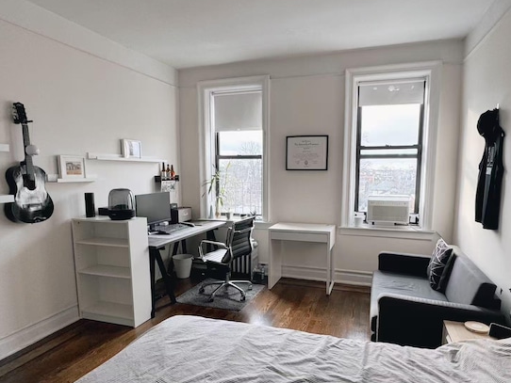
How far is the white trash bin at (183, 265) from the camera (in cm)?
435.2
